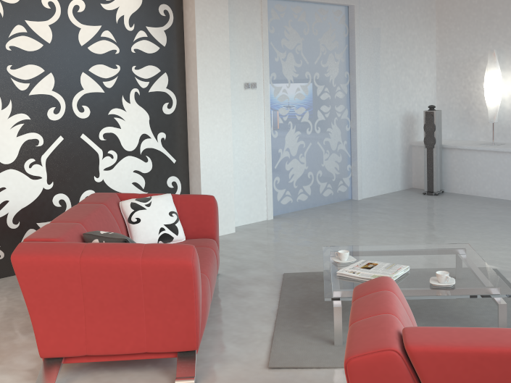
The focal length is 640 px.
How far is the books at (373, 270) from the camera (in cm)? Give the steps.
Edge pixels: (337, 271), (409, 271)
Physical size ≈ 46.6 cm
Apparent size = 409 - 337 = 72 px
Depth = focal length · physical size / apparent size = 640 · 46.6 / 72 = 414.2 cm
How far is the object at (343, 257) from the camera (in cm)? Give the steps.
Edge pixels: (331, 259), (354, 257)
Physical size ≈ 15.6 cm
Apparent size = √((354 - 331)² + (259 - 257)²) = 23 px
Depth = focal length · physical size / apparent size = 640 · 15.6 / 23 = 434.1 cm
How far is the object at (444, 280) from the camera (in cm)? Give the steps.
Edge pixels: (429, 280), (455, 280)
Physical size ≈ 15.7 cm
Apparent size = 455 - 429 = 26 px
Depth = focal length · physical size / apparent size = 640 · 15.7 / 26 = 386.5 cm
